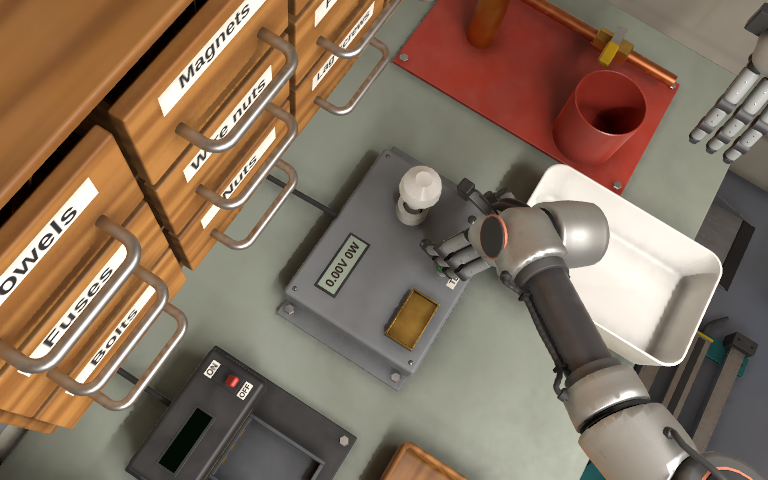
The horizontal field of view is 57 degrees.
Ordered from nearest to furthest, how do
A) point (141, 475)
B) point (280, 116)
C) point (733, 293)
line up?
point (280, 116), point (141, 475), point (733, 293)

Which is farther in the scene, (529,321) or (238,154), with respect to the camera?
(529,321)

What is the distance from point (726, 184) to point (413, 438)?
65.65 inches

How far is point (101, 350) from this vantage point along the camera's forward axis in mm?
517

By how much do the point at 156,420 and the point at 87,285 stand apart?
595mm

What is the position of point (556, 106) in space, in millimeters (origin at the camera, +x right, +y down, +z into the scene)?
(292, -226, 1207)

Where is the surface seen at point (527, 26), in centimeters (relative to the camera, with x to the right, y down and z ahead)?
(25.3, -37.7, 125.6)

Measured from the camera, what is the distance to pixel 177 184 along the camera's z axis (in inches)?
18.63

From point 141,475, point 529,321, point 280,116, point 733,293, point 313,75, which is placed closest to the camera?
point 280,116

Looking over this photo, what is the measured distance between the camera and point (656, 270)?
3.709 feet

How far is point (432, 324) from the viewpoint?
3.352 ft

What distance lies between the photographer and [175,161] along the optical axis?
459mm

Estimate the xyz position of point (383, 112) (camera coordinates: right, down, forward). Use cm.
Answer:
(-0.1, -21.0, 117.4)

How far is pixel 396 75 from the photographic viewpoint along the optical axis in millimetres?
1201

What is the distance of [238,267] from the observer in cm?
105.8

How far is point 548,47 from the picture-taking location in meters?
1.246

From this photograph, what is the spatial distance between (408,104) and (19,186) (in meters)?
0.894

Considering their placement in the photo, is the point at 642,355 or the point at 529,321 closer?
the point at 642,355

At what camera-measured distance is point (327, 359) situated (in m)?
1.028

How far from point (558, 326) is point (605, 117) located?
0.617m

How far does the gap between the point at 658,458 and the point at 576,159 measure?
0.648 metres

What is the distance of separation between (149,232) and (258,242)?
1.967 feet

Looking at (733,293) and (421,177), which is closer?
(421,177)
